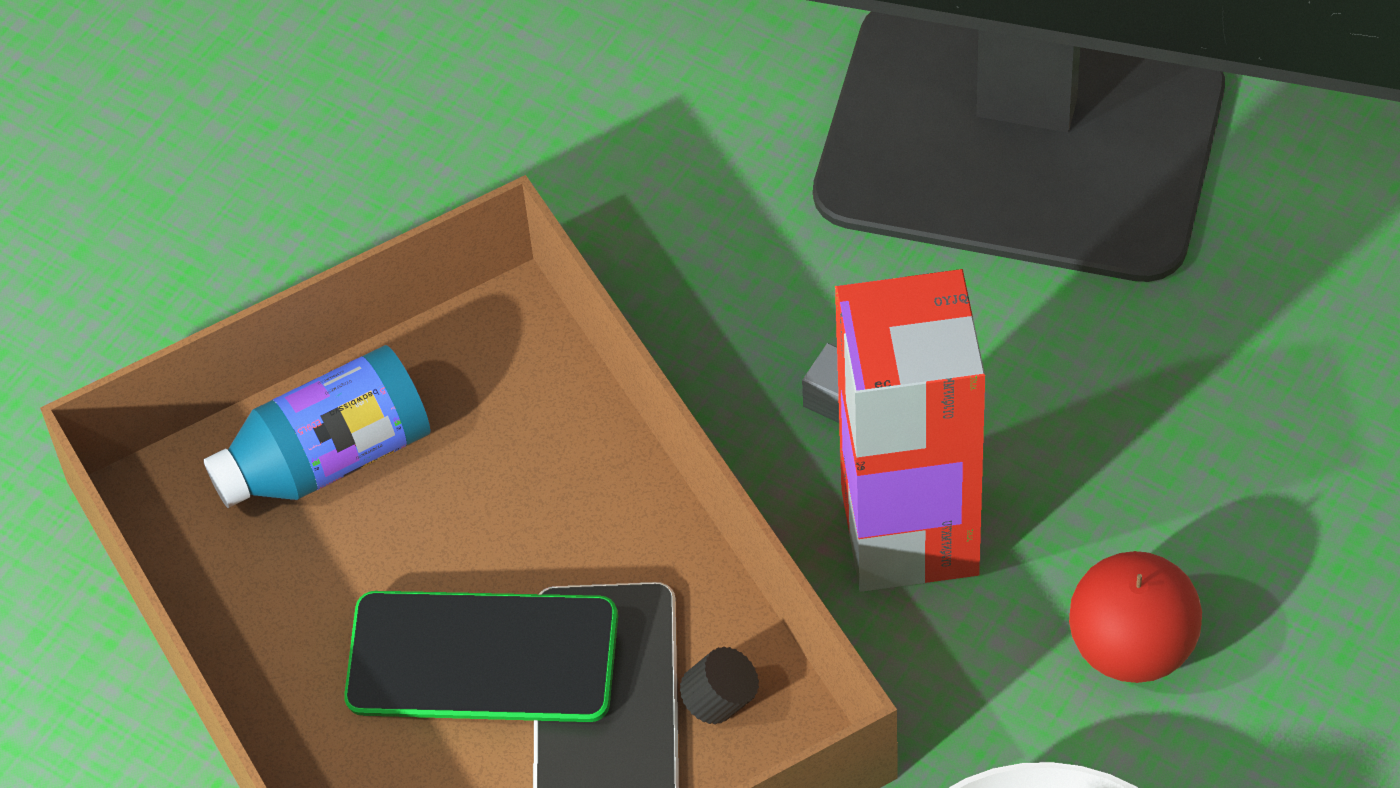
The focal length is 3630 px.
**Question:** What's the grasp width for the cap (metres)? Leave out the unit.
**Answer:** 0.04

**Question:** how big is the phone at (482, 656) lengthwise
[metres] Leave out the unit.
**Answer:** 0.14

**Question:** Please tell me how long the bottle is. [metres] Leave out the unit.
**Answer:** 0.12

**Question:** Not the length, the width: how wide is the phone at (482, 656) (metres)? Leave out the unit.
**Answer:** 0.07

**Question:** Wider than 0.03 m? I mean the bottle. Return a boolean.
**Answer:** True

